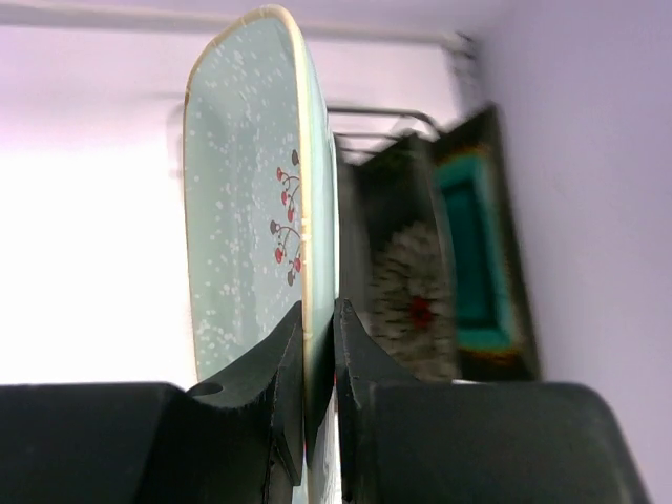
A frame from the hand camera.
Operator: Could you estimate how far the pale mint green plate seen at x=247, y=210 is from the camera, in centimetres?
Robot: Looks like 19.4 centimetres.
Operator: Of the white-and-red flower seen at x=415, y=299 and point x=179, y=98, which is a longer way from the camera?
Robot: Probably point x=179, y=98.
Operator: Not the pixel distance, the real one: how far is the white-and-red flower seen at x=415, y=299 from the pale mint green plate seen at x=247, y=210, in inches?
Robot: Straight line: 6.9 inches.
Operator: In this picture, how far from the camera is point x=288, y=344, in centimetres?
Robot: That's 9.9 centimetres.
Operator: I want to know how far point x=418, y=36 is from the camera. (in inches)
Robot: Its depth is about 23.1 inches.
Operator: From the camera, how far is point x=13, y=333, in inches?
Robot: Its depth is about 14.4 inches.
